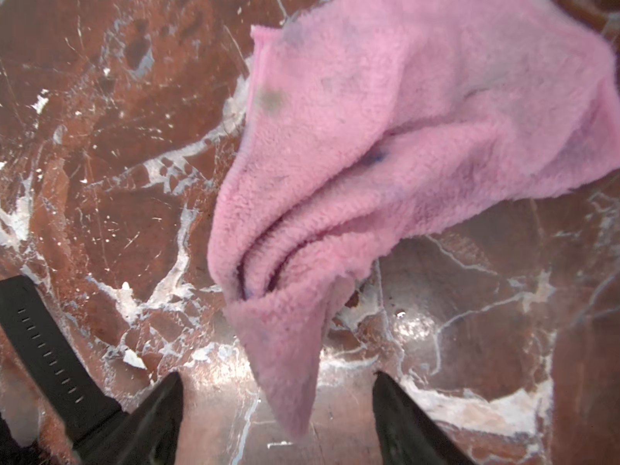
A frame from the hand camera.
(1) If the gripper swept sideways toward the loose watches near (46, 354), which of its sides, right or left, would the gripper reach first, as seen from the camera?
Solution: Right
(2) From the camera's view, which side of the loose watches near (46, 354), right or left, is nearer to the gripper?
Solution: Right
